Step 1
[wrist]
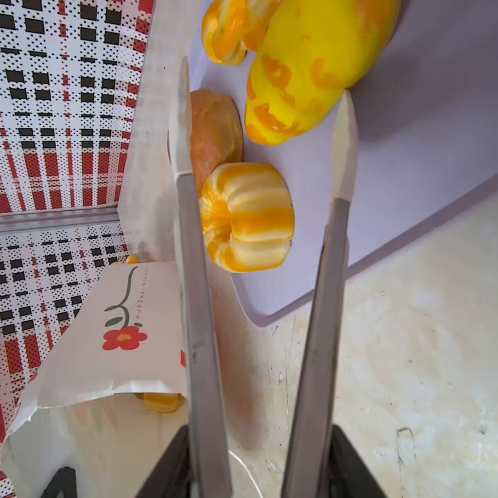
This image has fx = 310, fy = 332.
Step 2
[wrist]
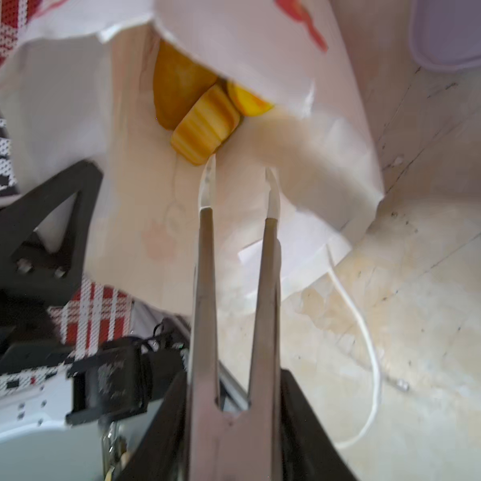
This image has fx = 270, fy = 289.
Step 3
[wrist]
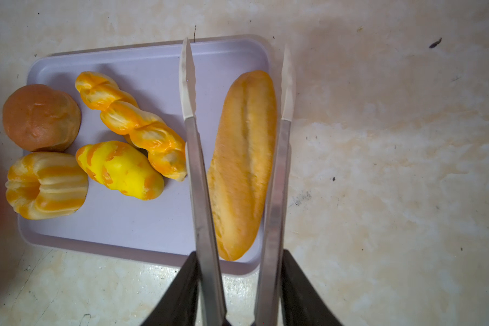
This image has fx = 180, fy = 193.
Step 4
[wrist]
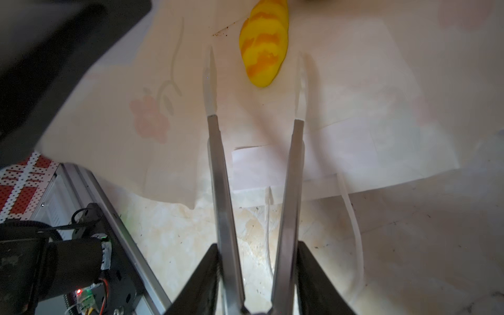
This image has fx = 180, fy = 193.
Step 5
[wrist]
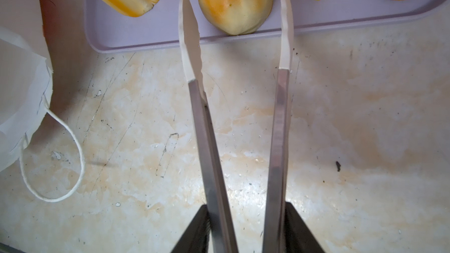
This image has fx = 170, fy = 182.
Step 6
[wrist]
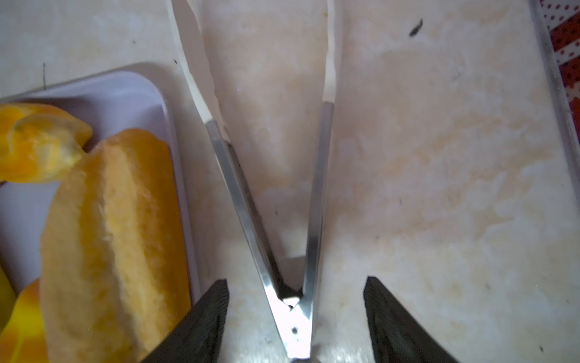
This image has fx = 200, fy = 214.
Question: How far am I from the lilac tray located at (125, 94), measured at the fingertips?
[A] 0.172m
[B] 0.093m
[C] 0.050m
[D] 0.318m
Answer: [A] 0.172m

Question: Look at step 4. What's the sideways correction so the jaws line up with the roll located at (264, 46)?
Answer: 0.012m right.

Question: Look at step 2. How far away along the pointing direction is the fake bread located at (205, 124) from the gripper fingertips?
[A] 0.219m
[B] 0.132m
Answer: [A] 0.219m

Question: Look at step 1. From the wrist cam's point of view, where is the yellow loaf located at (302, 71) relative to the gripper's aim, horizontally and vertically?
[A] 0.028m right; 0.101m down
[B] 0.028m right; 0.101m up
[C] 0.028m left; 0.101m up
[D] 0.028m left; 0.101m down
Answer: [B] 0.028m right; 0.101m up

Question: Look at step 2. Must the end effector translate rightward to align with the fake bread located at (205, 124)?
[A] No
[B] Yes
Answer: [A] No

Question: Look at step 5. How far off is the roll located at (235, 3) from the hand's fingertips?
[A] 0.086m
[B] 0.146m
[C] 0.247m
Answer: [B] 0.146m

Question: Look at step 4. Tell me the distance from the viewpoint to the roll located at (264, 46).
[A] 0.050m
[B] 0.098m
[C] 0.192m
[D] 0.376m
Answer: [C] 0.192m

